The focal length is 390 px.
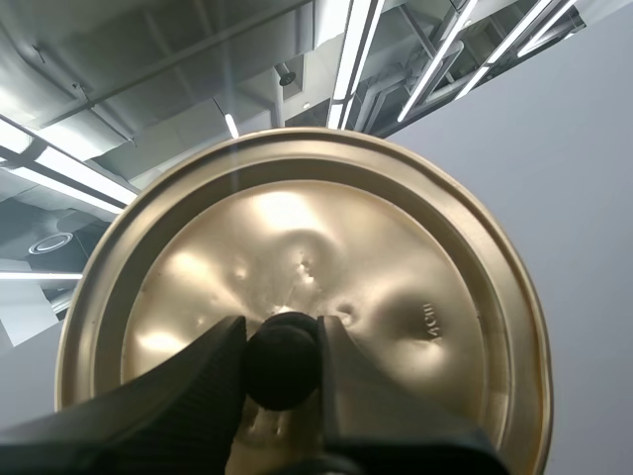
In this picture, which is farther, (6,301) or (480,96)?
(6,301)

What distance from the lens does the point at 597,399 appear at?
49.2 centimetres

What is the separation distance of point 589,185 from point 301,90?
2.63 metres

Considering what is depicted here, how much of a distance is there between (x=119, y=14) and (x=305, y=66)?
1.39m

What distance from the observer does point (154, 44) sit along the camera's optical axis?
177.9cm

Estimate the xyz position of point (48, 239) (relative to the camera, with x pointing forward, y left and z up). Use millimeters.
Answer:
(2486, 1773, -52)

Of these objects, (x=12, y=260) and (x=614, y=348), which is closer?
(x=614, y=348)

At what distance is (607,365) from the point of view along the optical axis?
1.651 ft

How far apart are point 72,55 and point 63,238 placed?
1387 mm

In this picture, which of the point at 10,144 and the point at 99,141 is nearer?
the point at 10,144

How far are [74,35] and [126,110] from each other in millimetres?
515

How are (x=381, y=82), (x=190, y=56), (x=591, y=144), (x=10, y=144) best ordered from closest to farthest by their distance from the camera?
(x=591, y=144) < (x=10, y=144) < (x=190, y=56) < (x=381, y=82)

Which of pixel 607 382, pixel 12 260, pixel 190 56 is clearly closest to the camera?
pixel 607 382

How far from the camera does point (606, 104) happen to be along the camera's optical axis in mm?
654

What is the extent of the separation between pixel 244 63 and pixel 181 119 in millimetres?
626

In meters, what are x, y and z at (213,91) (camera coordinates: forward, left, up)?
(2.245, 0.632, 0.821)

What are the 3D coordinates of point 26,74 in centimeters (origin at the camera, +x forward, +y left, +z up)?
(164.5, 127.0, 67.7)

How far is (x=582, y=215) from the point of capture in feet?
1.93

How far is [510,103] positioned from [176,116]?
2.23 m

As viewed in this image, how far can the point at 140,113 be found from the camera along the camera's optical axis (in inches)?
84.24

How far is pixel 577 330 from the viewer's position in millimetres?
528

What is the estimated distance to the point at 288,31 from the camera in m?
2.07

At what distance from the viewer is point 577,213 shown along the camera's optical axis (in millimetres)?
590
